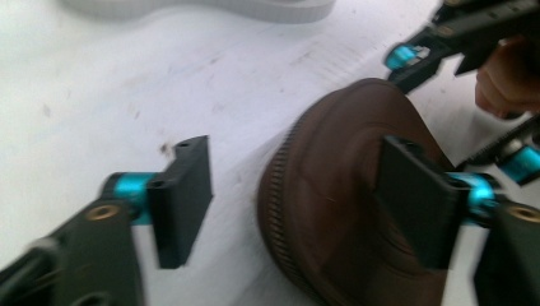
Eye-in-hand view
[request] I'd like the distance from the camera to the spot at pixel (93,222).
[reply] approx. 5.9 cm
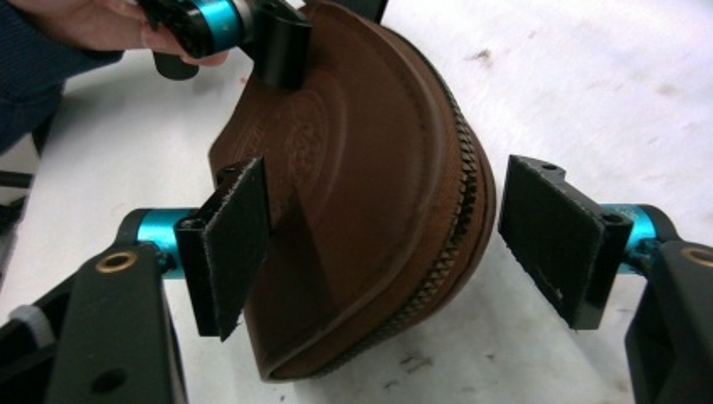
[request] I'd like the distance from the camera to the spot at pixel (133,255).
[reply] approx. 6.8 cm
